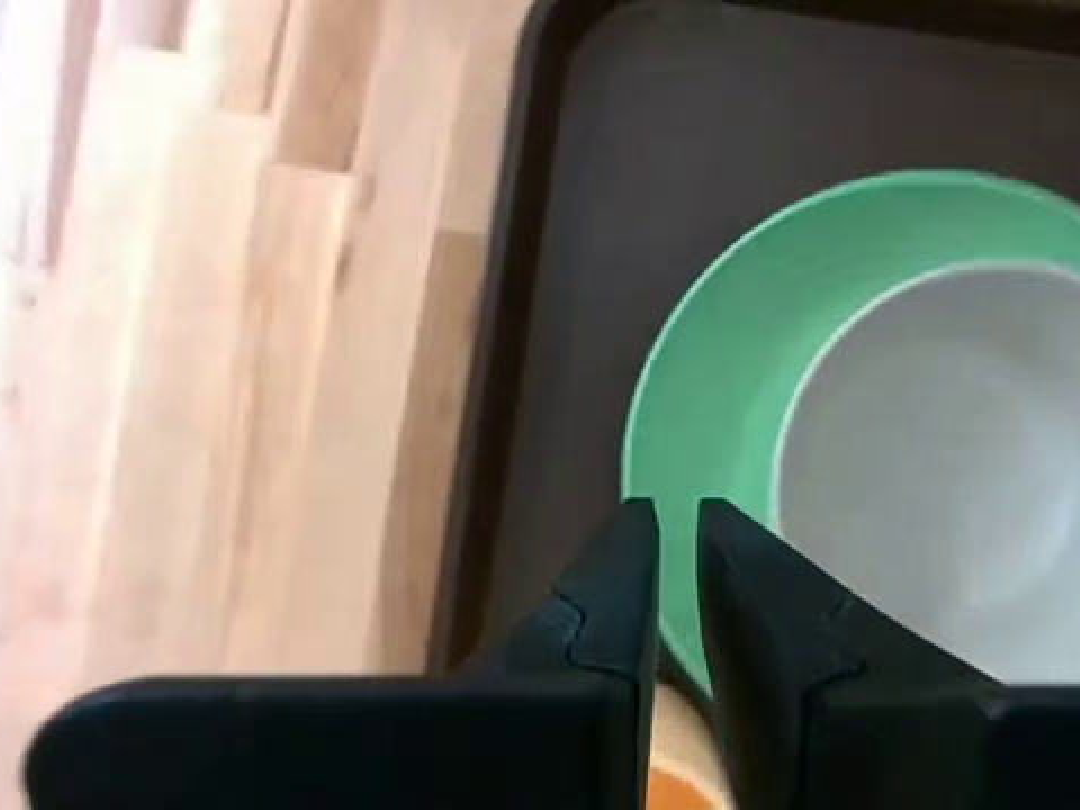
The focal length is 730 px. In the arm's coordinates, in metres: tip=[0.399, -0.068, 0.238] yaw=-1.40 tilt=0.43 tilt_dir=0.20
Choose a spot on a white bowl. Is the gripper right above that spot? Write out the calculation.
White bowl: at (1006, 475)
Going straight down, the gripper lands at: (650, 491)
Error right in the picture ~ 0.165 m
Error up in the picture ~ 0.007 m
Picture right, in the arm's axes = (cos(yaw), sin(yaw)) = (cos(-1.40), sin(-1.40)) = (0.170, -0.985)
Picture up, in the arm's axes = (-sin(yaw), cos(yaw)) = (0.985, 0.170)
Move = error right * picture right + error up * picture up = 0.165 * (0.170, -0.985) + 0.007 * (0.985, 0.170) = (0.035, -0.161) m
New position = tip + move = (0.399, -0.068) + (0.035, -0.161) = (0.434, -0.229) m
Distance to move = sqrt(0.035**2 + (-0.161)**2) = 0.165 m
Lined up (within 0.02 m)? 0.165 >= 0.02, so no
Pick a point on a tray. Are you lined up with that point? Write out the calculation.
Tray: at (700, 109)
Going straight down, the gripper lands at: (650, 491)
Error right in the picture ~ 0.025 m
Error up in the picture ~ 0.181 m
Picture right, in the arm's axes = (cos(yaw), sin(yaw)) = (cos(-1.40), sin(-1.40)) = (0.170, -0.985)
Picture up, in the arm's axes = (-sin(yaw), cos(yaw)) = (0.985, 0.170)
Move = error right * picture right + error up * picture up = 0.025 * (0.170, -0.985) + 0.181 * (0.985, 0.170) = (0.183, 0.006) m
New position = tip + move = (0.399, -0.068) + (0.183, 0.006) = (0.582, -0.062) m
Distance to move = sqrt(0.183**2 + 0.006**2) = 0.183 m
Lined up (within 0.02 m)? 0.183 >= 0.02, so no
